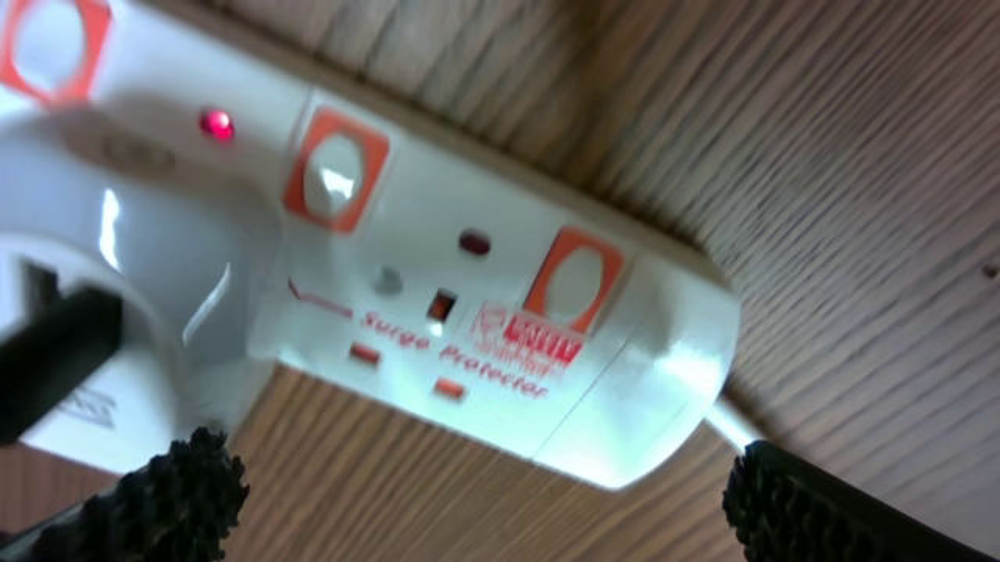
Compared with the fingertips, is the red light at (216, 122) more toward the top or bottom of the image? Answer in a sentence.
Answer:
The red light at (216, 122) is nearer the top of the image than the fingertips.
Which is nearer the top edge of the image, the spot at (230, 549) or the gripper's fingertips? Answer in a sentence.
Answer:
The gripper's fingertips are nearer the top of the image than the spot at (230, 549).
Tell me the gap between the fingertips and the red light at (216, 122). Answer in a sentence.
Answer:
The red light at (216, 122) sits 0.083 meters from the gripper's fingertips.
